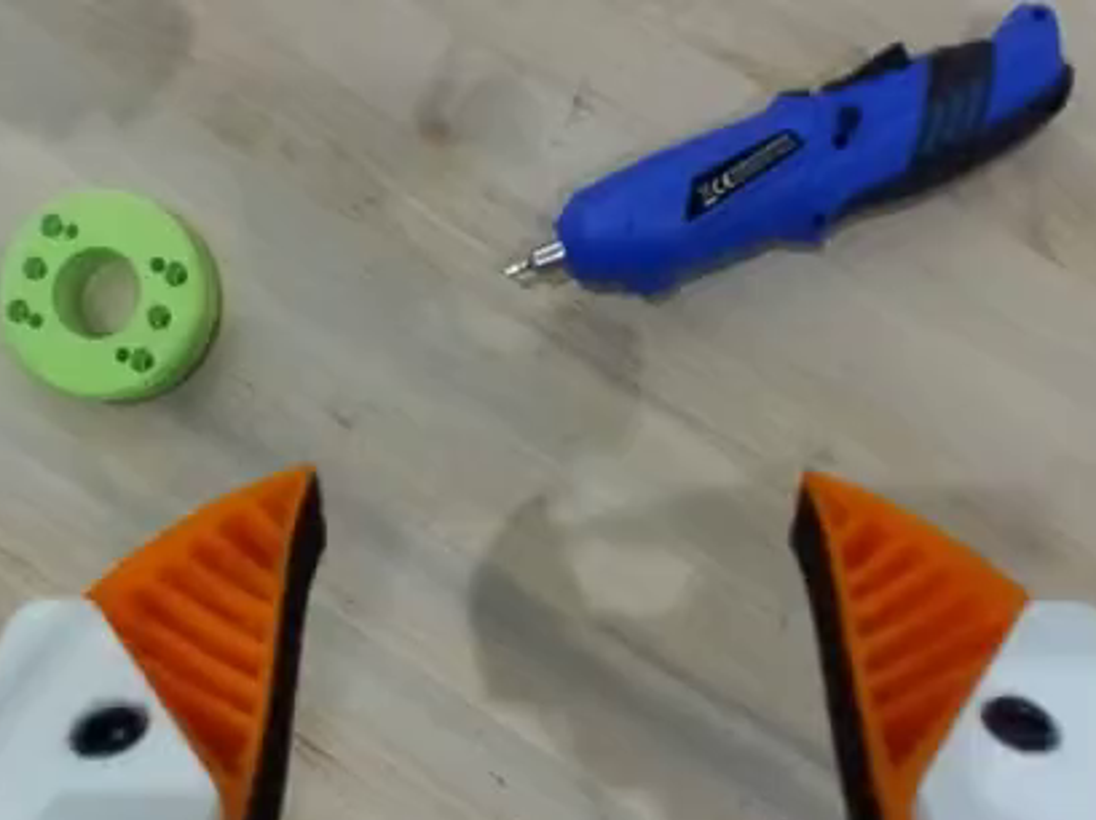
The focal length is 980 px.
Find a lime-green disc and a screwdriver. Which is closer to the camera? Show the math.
Lime-green disc: at (97, 226), depth ≈ 41.1 cm
Screwdriver: at (848, 146), depth ≈ 36.8 cm
Comparison: 36.8 < 41.1
Closer to the camera: screwdriver
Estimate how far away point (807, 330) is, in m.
0.408
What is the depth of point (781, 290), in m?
0.409
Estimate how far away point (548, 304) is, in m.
0.417
